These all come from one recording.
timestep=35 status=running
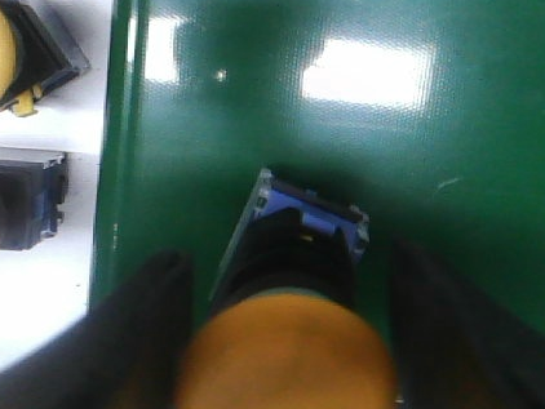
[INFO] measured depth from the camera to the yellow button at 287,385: 10.5cm
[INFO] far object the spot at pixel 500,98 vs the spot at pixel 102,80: the spot at pixel 102,80
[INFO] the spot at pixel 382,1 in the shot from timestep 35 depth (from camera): 16.9cm
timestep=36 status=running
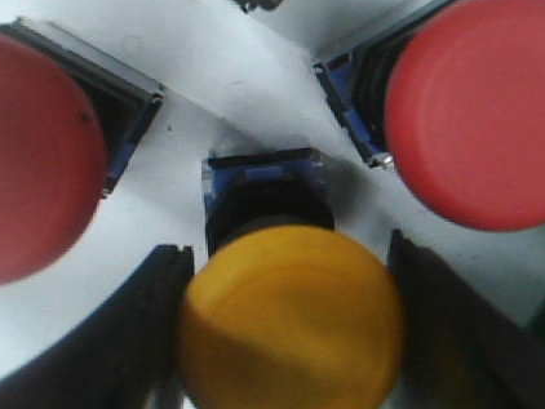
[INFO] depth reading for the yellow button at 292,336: 10.4cm
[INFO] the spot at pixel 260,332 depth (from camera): 10.4cm
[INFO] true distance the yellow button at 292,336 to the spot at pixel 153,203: 8.1cm
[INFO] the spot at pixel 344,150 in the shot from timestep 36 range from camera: 17.4cm
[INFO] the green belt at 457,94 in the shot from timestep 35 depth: 17.6cm
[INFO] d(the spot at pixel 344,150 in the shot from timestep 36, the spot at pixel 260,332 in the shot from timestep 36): 8.2cm
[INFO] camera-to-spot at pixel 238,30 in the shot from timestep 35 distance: 17.0cm
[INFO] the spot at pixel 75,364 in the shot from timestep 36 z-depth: 8.2cm
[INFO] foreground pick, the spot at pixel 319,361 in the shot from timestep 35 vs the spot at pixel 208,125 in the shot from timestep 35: the spot at pixel 319,361 in the shot from timestep 35
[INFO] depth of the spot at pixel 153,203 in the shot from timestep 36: 17.4cm
